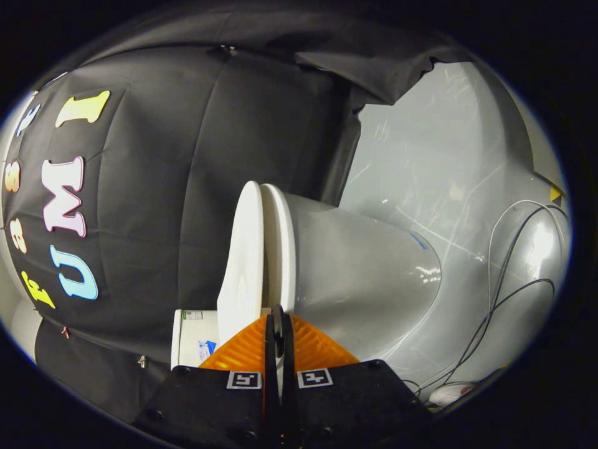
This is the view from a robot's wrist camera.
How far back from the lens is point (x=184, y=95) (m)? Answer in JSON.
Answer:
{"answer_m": 0.48}
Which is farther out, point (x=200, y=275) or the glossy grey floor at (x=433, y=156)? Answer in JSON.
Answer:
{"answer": "point (x=200, y=275)"}
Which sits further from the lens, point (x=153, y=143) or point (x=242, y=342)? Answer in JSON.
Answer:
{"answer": "point (x=153, y=143)"}
